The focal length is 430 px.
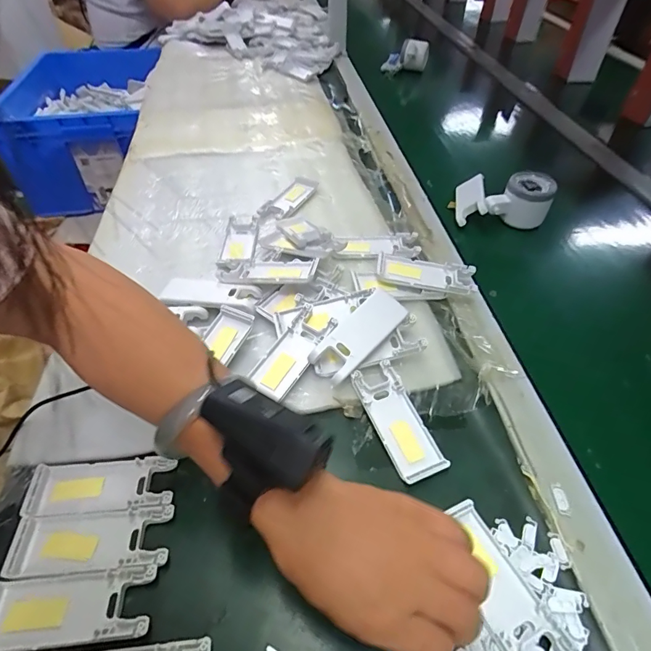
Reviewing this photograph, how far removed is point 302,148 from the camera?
70.3cm

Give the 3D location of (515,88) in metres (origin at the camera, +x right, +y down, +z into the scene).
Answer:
(0.407, -0.508, 0.917)

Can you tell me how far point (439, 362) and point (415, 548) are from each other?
19.7 cm

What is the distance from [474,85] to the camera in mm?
1025

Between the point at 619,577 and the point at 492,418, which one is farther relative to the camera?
the point at 492,418

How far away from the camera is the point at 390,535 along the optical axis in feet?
0.78

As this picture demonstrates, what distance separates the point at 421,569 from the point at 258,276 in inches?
12.18

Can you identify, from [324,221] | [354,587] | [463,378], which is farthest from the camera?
[324,221]

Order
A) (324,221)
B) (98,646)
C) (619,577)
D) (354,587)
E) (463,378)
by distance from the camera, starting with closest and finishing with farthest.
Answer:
(354,587) → (98,646) → (619,577) → (463,378) → (324,221)

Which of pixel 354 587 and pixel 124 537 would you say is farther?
pixel 124 537

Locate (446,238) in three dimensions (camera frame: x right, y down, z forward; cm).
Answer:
(15.2, -10.9, 53.8)

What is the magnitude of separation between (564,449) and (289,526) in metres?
0.24

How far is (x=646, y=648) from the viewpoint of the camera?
262mm

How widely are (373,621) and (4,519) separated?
0.899 ft

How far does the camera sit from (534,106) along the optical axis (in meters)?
0.91

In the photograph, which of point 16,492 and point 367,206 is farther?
point 367,206

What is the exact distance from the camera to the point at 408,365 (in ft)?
1.33

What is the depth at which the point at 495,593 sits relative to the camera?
0.917 feet

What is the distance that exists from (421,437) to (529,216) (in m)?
0.36

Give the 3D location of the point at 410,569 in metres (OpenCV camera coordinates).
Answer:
(0.046, 0.132, 0.232)

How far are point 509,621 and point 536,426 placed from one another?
0.15 meters

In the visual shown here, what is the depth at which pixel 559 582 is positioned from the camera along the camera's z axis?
0.29 meters

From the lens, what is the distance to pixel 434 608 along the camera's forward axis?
0.749 feet
